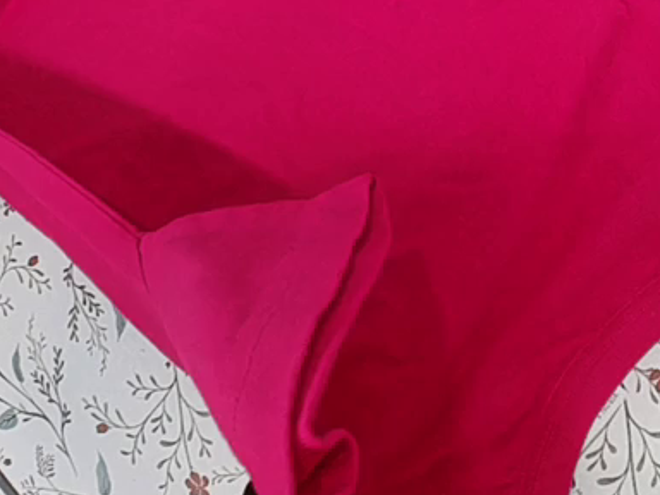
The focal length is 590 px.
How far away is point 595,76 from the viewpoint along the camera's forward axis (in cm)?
28.2

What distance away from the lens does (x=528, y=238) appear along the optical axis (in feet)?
0.932

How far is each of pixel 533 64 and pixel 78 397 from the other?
13.75 inches

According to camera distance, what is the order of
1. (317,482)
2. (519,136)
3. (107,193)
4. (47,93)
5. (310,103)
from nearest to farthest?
(317,482) < (519,136) < (310,103) < (107,193) < (47,93)

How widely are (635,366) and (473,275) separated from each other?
9.6cm

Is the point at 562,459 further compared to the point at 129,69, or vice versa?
the point at 129,69

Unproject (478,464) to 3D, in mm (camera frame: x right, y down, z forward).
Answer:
(75, 109, 275)

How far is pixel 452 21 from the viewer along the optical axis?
311 millimetres

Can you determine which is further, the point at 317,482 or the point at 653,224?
the point at 653,224

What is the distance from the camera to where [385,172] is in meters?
0.312

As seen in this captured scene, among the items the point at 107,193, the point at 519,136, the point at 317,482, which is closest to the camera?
the point at 317,482

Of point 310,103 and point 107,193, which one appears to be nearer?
point 310,103

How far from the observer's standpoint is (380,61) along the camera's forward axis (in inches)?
12.67

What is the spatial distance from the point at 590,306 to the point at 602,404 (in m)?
0.049

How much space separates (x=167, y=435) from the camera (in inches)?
13.24

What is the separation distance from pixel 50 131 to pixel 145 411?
0.714 ft

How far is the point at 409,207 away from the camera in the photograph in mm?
305

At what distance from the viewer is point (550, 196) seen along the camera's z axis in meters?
0.284

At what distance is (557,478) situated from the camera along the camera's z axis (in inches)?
10.40

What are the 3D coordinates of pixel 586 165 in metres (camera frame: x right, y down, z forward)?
(0.132, -0.040, 0.280)

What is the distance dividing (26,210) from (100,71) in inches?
4.51

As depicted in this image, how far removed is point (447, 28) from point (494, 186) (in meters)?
0.096

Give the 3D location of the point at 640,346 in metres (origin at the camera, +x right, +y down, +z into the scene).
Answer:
(0.153, 0.050, 0.260)
